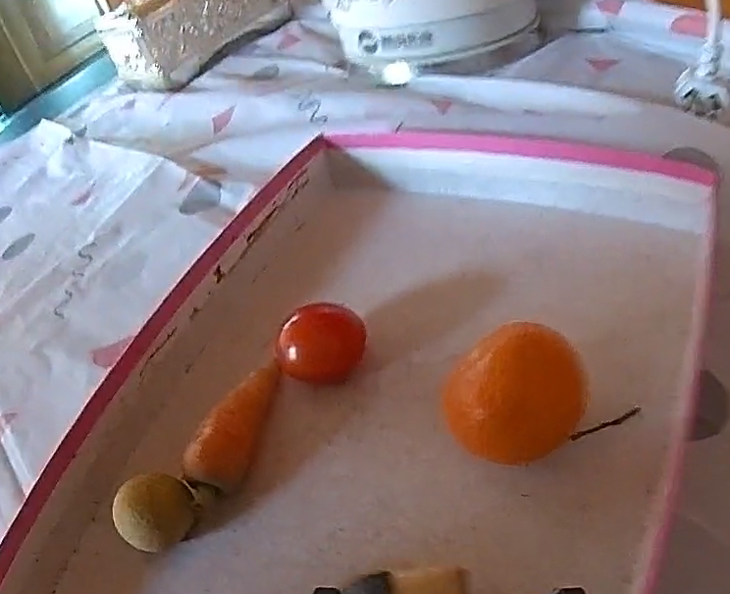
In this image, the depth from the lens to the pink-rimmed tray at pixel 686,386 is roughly 14 cm.
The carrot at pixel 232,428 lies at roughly 19 cm from the camera.
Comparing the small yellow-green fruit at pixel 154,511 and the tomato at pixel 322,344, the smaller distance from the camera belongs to the small yellow-green fruit.
